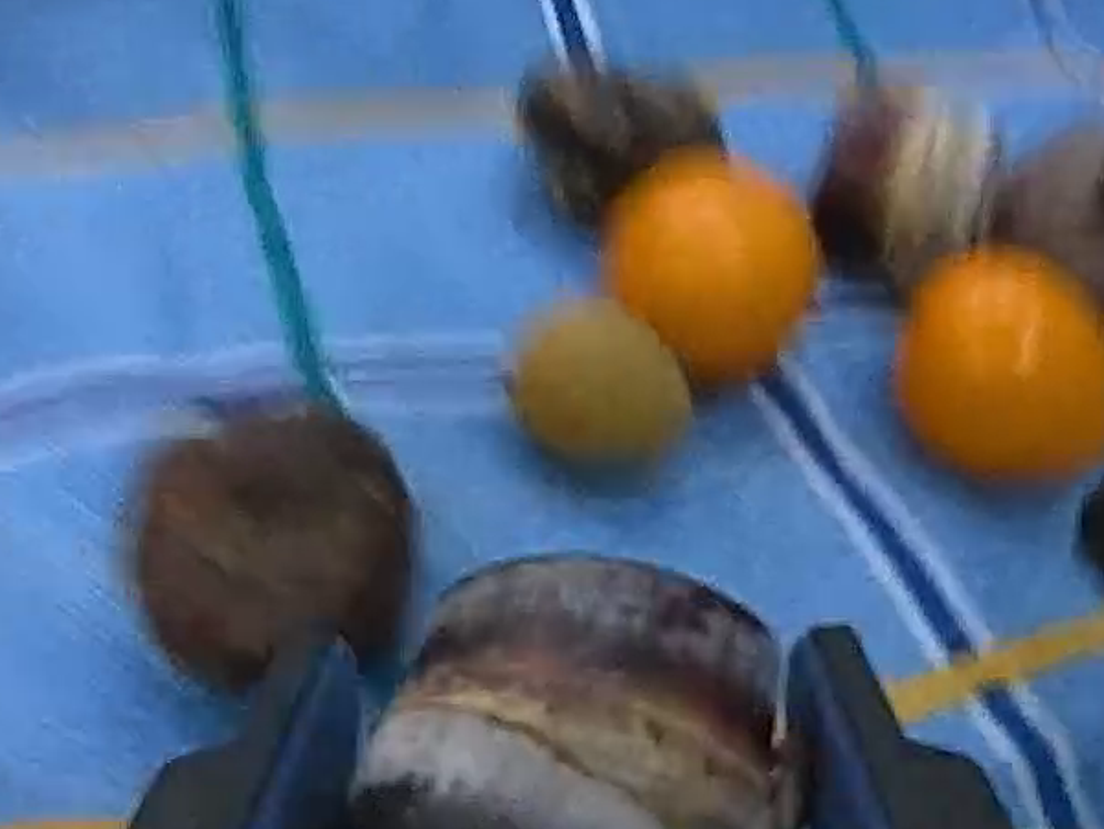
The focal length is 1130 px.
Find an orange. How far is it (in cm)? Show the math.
Position in the image: (708, 249)
Edges: (640, 180), (790, 334)
Size in pixels = √((790 − 640)² + (334 − 180)²) = 215 px
Physical size ≈ 3.7 cm
Distance = focal length × physical size / size in pixels = 1130 × 3.7 / 215 = 19.4 cm
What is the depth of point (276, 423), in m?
0.15
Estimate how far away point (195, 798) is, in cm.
8.4
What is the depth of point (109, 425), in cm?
17.0
